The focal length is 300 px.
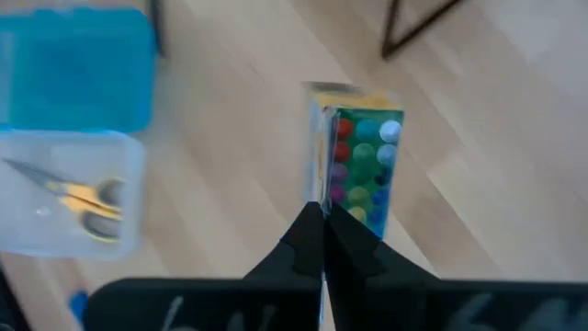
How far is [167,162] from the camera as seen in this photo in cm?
33.6

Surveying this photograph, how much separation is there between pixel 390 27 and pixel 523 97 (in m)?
0.14

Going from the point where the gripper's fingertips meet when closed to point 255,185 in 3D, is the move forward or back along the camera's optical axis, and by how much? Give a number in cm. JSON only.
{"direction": "forward", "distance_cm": 20.7}

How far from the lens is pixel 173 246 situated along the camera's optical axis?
32.7 cm

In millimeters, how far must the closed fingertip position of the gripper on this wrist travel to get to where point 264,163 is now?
212

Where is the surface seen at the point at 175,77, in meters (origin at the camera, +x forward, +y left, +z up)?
(0.343, 0.136, 0.103)

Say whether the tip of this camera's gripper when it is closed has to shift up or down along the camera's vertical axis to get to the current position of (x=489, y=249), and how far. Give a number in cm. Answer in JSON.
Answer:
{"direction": "down", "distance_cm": 5.9}

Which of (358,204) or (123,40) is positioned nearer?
(358,204)

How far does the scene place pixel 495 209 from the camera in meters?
0.27

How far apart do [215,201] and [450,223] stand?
239 millimetres

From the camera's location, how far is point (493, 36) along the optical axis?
28.6 cm

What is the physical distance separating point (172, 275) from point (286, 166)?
0.17 metres

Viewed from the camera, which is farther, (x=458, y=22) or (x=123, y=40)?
(x=123, y=40)

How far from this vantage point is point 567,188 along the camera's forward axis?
265mm

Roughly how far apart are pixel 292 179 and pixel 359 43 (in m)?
0.16

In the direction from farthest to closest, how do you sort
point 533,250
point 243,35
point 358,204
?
point 243,35, point 533,250, point 358,204

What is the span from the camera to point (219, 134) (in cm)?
32.8

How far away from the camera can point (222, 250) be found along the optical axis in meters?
0.32

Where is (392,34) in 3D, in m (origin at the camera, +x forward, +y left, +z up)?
(0.303, -0.103, 0.136)

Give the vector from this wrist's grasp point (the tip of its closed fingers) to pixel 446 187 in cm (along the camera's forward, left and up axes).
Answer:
(17.4, -13.7, -0.1)

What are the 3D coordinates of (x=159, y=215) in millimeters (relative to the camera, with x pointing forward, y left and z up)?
(332, 150, -55)

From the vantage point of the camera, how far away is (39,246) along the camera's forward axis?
0.36m

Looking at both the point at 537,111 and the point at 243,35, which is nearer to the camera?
the point at 537,111

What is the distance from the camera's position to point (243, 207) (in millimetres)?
316

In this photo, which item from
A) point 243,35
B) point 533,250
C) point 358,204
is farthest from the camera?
point 243,35

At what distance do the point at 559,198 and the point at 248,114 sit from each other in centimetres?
30.9

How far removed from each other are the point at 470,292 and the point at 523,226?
307 mm
